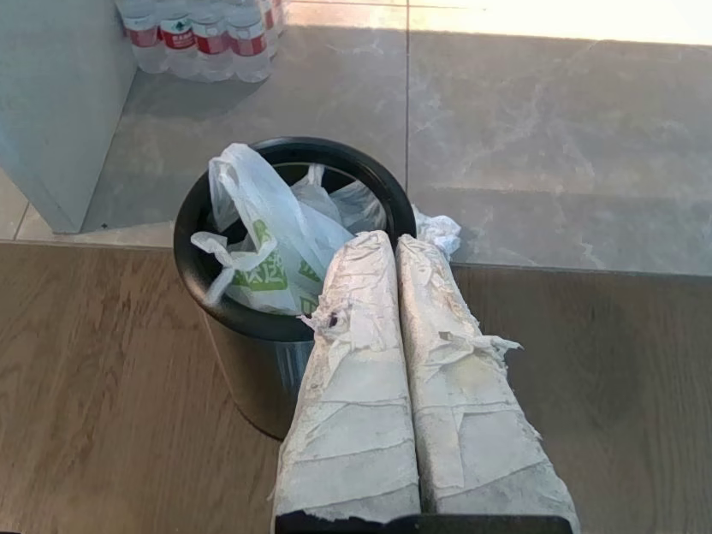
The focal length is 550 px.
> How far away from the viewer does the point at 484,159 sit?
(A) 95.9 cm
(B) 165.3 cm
(A) 95.9 cm
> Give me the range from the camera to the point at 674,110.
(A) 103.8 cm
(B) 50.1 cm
(A) 103.8 cm
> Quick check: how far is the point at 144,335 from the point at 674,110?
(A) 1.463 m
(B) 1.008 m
(B) 1.008 m
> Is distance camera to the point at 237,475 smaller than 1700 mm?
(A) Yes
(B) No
(A) Yes
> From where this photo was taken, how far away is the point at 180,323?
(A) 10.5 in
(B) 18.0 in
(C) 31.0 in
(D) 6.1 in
(C) 31.0 in
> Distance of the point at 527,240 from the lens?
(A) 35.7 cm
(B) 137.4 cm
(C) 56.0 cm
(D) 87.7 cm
(D) 87.7 cm
